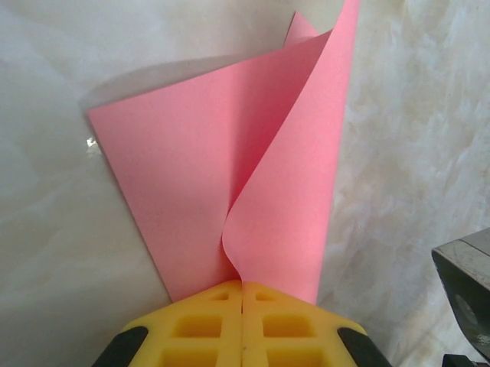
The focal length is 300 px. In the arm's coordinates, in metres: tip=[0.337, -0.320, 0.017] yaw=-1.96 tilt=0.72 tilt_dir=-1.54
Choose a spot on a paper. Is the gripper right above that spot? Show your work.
Paper: pixel (222, 156)
Spot straight below the gripper: (242, 295)
Offset right in the picture ≈ -0.008 m
Offset up in the picture ≈ 0.044 m
Picture right, in the arm's axes = (cos(yaw), sin(yaw)) = (cos(-1.96), sin(-1.96)) = (-0.379, -0.925)
Picture up, in the arm's axes = (-sin(yaw), cos(yaw)) = (0.925, -0.379)
Move = offset right · picture right + offset up · picture up = -0.008 · (-0.379, -0.925) + 0.044 · (0.925, -0.379) = (0.044, -0.009) m
Goal = tip + move = (0.337, -0.320) + (0.044, -0.009) = (0.381, -0.329) m
Length of the move = √(0.044² + (-0.009)²) = 0.045 m
Lined up (within 0.02 m)? 0.045 ≥ 0.02, so no
